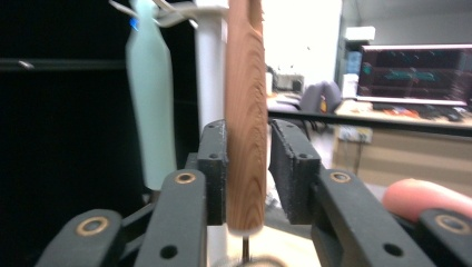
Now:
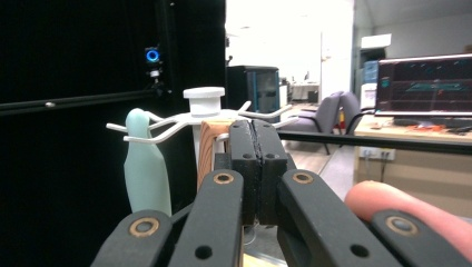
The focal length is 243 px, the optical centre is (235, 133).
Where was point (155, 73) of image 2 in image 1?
hidden
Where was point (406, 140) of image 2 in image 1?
[383, 120]
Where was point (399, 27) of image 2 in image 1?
[383, 22]
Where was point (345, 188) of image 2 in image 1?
hidden
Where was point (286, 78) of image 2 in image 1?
[272, 67]
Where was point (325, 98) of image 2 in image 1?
[309, 86]
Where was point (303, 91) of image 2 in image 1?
[288, 80]
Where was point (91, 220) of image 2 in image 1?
[71, 191]
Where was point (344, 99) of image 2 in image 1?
[327, 88]
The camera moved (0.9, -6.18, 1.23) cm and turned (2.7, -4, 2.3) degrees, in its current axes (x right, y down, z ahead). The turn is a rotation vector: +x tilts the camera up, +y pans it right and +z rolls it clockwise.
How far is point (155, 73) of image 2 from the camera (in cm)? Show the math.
Same point in image 1: hidden, so can't triangulate
Depth by eye ~ 128.9 cm
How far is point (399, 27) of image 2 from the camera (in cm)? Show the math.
Same point in image 1: (383, 22)
Lens distortion: small
Corrected for the turn = (383, 22) rotated by (-2.7, 4, -2.3) degrees = (399, 25)
Parallax in y = 25 - 27 = -2 px, too small to triangulate
Depth by eye ~ 415.7 cm
